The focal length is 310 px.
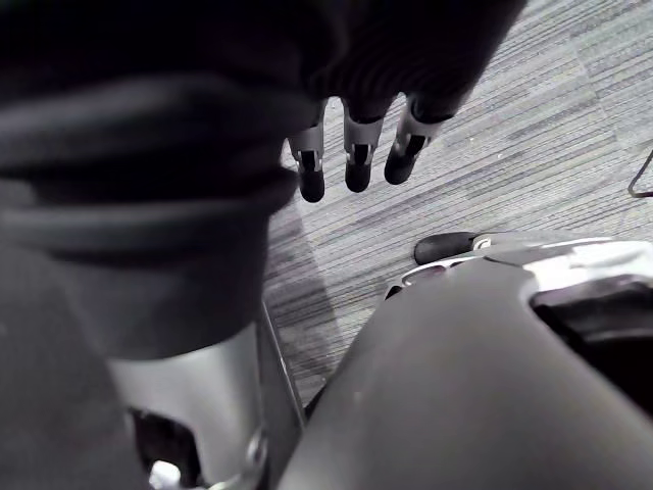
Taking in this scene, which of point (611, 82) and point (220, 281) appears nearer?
point (220, 281)

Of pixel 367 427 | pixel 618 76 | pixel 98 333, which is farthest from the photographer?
pixel 618 76

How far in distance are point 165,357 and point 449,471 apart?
0.203ft

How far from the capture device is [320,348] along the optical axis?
0.71 m

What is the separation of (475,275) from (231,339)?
0.11m

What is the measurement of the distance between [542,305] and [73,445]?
273 mm

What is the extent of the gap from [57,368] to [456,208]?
632mm

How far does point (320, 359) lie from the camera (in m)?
0.71

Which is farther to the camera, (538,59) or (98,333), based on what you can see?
(538,59)

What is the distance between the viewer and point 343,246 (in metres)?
0.69

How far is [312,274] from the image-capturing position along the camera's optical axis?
0.71m

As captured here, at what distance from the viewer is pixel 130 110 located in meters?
0.04

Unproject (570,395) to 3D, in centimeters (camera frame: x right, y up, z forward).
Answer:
(5.6, -3.0, 6.8)

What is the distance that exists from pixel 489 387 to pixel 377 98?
0.253ft

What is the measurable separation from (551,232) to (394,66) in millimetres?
647

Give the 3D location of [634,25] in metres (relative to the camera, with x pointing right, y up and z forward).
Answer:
(0.560, 0.409, 0.517)

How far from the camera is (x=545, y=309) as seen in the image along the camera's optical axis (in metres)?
0.11

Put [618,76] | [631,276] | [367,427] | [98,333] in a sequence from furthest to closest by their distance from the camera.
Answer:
[618,76], [631,276], [367,427], [98,333]

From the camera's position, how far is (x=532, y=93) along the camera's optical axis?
1.875 feet

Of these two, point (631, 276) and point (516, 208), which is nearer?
point (631, 276)

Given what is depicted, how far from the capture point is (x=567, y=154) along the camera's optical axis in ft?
1.82

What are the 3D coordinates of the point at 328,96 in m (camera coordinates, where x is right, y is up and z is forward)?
(0.003, 0.035, 0.068)

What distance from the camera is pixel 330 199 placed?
702 millimetres
